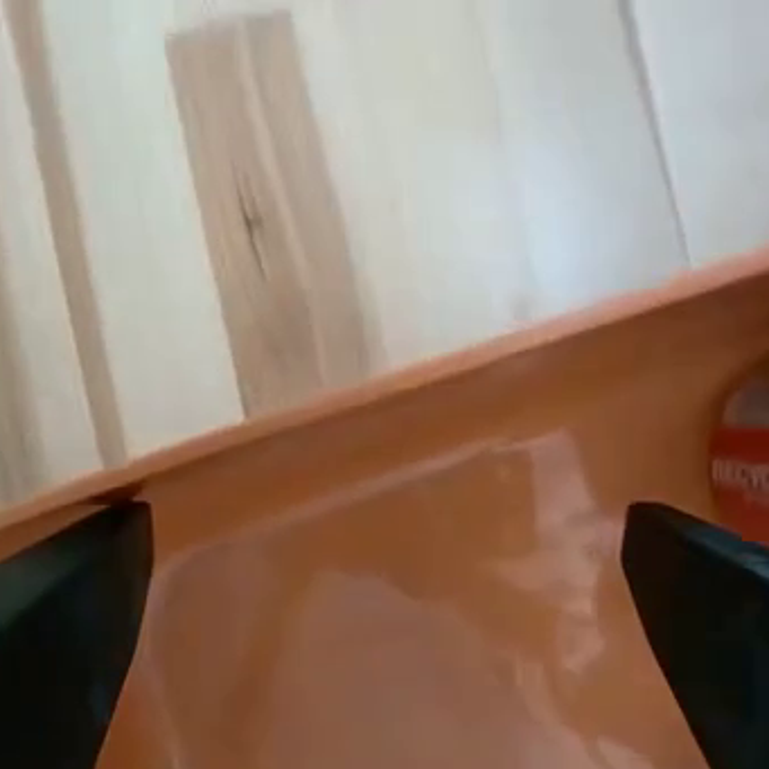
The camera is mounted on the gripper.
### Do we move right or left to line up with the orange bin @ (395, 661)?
Should be right.

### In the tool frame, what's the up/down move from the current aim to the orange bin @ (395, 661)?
A correction of 3.5 inches down.

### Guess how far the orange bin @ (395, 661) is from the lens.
Roughly 8.4 inches.

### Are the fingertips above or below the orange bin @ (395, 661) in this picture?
In the picture, the fingertips are above the orange bin @ (395, 661).

